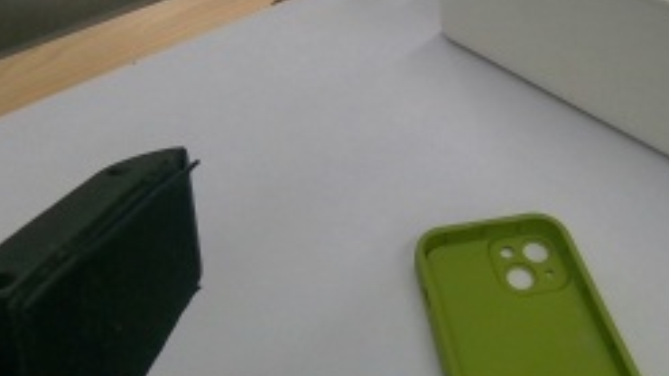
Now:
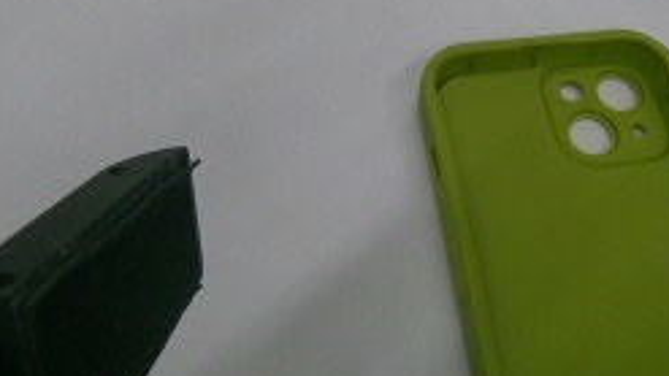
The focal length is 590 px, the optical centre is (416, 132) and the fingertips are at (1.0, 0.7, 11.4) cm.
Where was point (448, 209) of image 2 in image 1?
[435, 324]
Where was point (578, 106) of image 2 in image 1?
[511, 261]
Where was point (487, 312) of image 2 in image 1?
out of view
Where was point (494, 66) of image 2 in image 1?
[459, 239]
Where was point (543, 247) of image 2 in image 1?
[493, 345]
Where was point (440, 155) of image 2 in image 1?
[429, 292]
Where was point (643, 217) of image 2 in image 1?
[553, 324]
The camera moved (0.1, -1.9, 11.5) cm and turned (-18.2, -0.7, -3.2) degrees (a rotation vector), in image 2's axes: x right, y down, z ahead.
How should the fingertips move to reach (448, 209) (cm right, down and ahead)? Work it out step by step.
Same point in image 1: (435, 324)
Lens distortion: small
Corrected for the turn = (435, 324) rotated by (18.2, 0.7, 3.2) degrees = (436, 131)
Shift in y = 131 - 209 = -78 px
Pixels from centre = 131 - 132 = -1 px
Depth = (focal length * move down - pixels from centre * move ahead) / shift = (590 * (-1.9) - (-1) * 11.5) / (-78) = (-1121 - (-11.5)) / (-78) = -1109.5 / (-78) = 14.2 cm
Right of the camera = (x - centre x) * depth / focal length = (448 - 416) * 14.2 / 590 = 0.8 cm
Down from the camera = (y - centre y) * depth / focal length = (209 - 132) * 14.2 / 590 = 1.9 cm
Offset = (right, down, depth) - fingertips = (0.8, 1.9, 14.2) - (1.0, 0.7, 11.4) = (-0.2, 1.2, 2.8) cm
If I closed now, would that point be between the fingertips? no
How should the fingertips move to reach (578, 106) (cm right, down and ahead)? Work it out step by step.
Same point in image 1: (511, 261)
Lens distortion: small
Corrected for the turn = (511, 261) rotated by (18.2, 0.7, 3.2) degrees = (515, 77)
Shift in x = 515 - 578 = -63 px
Pixels from centre = 515 - 416 = 99 px
Depth = (focal length * move right - pixels from centre * move ahead) / shift = (590 * 0.1 - 99 * 11.5) / (-63) = (59 - 1138.5) / (-63) = -1079.5 / (-63) = 17.1 cm
Right of the camera = (x - centre x) * depth / focal length = (578 - 416) * 17.1 / 590 = 4.7 cm
Down from the camera = (y - centre y) * depth / focal length = (106 - 132) * 17.1 / 590 = -0.8 cm
Offset = (right, down, depth) - fingertips = (4.7, -0.8, 17.1) - (1.0, 0.7, 11.4) = (3.7, -1.5, 5.7) cm
If I closed now, would that point be between the fingertips? no
